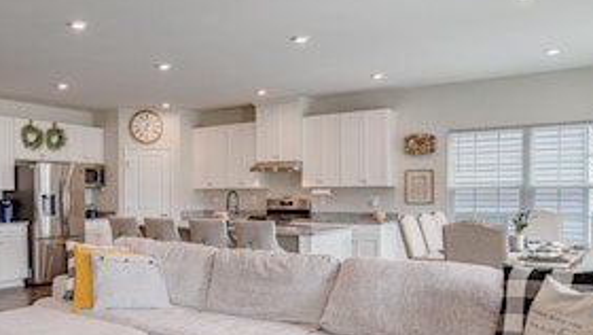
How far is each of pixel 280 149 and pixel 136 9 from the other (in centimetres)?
428

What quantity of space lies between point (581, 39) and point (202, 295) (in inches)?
156

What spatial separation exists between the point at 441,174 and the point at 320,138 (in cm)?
157

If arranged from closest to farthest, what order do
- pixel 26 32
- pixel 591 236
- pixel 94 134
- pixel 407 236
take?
pixel 26 32, pixel 407 236, pixel 591 236, pixel 94 134

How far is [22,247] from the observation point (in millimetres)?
6514

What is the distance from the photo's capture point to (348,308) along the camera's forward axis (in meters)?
3.10

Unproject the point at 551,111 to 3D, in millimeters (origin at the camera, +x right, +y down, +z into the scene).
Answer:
(2683, -591, 6804)

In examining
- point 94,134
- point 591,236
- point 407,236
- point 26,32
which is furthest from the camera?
point 94,134

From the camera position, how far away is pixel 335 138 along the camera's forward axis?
762 cm

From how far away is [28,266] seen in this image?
6.59 metres

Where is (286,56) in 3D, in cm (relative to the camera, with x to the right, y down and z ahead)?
(-15, -105, 541)

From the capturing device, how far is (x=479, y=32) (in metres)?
4.91

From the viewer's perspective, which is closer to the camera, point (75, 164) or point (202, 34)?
point (202, 34)

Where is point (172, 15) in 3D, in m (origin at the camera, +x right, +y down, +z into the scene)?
(-0.93, -1.10, 3.95)

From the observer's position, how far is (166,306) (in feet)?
11.4

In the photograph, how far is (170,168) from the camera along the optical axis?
27.7 feet

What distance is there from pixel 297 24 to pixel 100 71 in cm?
233

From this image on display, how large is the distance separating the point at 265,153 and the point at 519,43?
11.9 feet

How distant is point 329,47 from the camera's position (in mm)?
5175

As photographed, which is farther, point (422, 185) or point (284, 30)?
point (422, 185)

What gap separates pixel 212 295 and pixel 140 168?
5.05 m

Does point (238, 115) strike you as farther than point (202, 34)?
Yes

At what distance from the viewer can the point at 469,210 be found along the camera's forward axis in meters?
7.10
